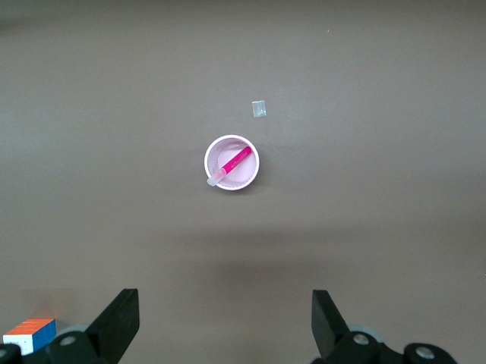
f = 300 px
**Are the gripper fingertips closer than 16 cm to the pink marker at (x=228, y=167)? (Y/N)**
N

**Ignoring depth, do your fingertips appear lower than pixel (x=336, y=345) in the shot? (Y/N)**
N

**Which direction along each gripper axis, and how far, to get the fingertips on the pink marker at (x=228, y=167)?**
1.7 cm left, 6.3 cm up and 33.1 cm forward

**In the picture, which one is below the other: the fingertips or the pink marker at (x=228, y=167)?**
the fingertips

